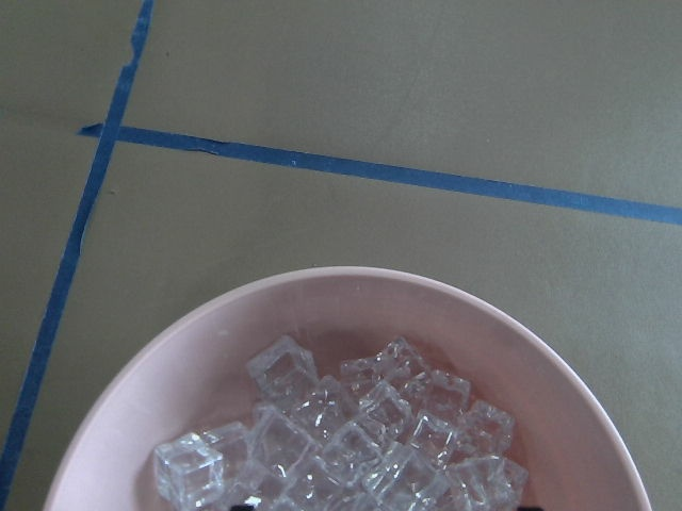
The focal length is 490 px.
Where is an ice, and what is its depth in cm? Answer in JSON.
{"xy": [188, 467], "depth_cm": 20.7}
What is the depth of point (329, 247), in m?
0.281
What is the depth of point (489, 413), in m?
0.217
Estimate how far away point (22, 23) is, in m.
0.316
